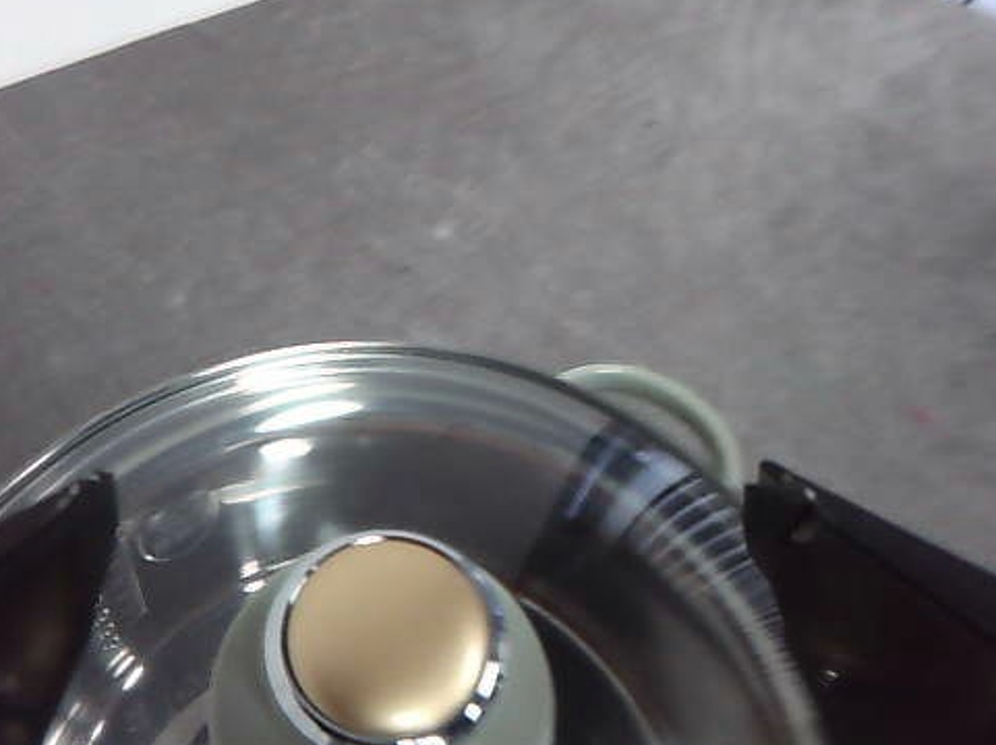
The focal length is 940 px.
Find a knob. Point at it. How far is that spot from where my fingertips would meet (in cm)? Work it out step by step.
Where the fingertips would meet: pixel (435, 497), depth ~ 13.3 cm
Knob: pixel (390, 648), depth ~ 17.8 cm
Forward = object depth - fingertip depth = 17.8 - 13.3 = 4.5 cm
Right of the fingertips ~ -0.8 cm
Down from the fingertips ~ 3.8 cm
Distance = sqrt(forward**2 + right**2 + down**2) = sqrt(4.5**2 + (-0.8)**2 + 3.8**2) = 5.9 cm
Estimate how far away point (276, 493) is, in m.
0.292
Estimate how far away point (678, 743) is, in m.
0.286
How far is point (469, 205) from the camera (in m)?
0.561
